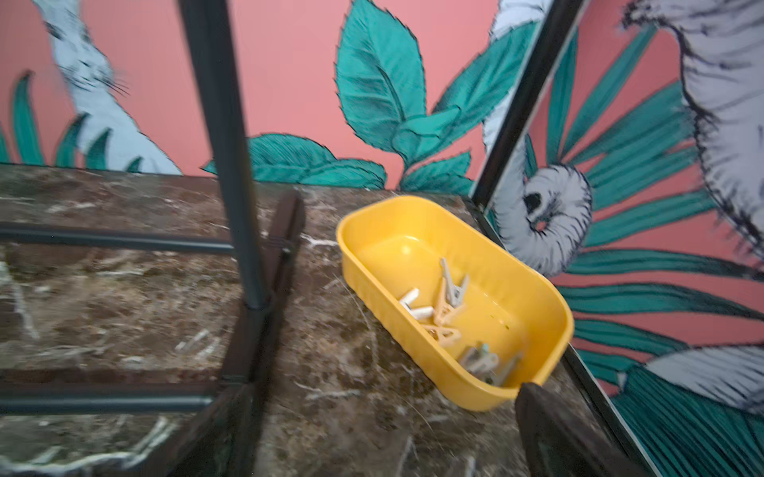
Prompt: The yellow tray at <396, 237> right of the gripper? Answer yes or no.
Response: yes

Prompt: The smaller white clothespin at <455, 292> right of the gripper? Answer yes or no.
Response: yes

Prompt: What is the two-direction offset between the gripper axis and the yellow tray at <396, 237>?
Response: 0.024 meters right and 0.080 meters down

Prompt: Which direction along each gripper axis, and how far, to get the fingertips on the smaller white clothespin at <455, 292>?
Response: 0.093 meters right, 0.111 meters down and 0.214 meters forward

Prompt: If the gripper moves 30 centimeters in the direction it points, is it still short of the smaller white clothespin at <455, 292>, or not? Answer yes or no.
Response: no

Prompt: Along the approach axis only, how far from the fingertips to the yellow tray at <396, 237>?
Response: about 0.297 meters

